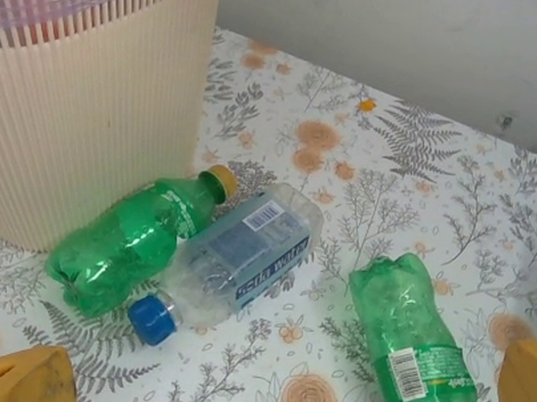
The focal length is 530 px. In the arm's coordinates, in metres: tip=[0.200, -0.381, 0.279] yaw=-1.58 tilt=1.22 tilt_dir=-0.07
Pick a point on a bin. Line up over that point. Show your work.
Bin: pixel (56, 82)
Spot straight below the gripper: below the picture
Offset right in the picture ≈ -0.116 m
Offset up in the picture ≈ 0.207 m
Picture right, in the arm's axes = (cos(yaw), sin(yaw)) = (cos(-1.58), sin(-1.58)) = (-0.009, -1.000)
Picture up, in the arm's axes = (-sin(yaw), cos(yaw)) = (1.000, -0.009)
Move = offset right × picture right + offset up × picture up = -0.116 × (-0.009, -1.000) + 0.207 × (1.000, -0.009) = (0.208, 0.114) m
Target = tip + move = (0.200, -0.381) + (0.208, 0.114) = (0.408, -0.267) m
Distance to move = √(0.208² + 0.114²) = 0.237 m
Already lined up (within 0.02 m)? 0.237 ≥ 0.02, so no
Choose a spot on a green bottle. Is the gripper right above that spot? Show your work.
Green bottle: pixel (129, 244)
Spot straight below the gripper: below the picture
Offset right in the picture ≈ -0.079 m
Offset up in the picture ≈ 0.184 m
Picture right, in the arm's axes = (cos(yaw), sin(yaw)) = (cos(-1.58), sin(-1.58)) = (-0.009, -1.000)
Picture up, in the arm's axes = (-sin(yaw), cos(yaw)) = (1.000, -0.009)
Move = offset right × picture right + offset up × picture up = -0.079 × (-0.009, -1.000) + 0.184 × (1.000, -0.009) = (0.185, 0.077) m
Target = tip + move = (0.200, -0.381) + (0.185, 0.077) = (0.385, -0.304) m
Distance to move = √(0.185² + 0.077²) = 0.200 m
Lined up (within 0.02 m)? 0.200 ≥ 0.02, so no
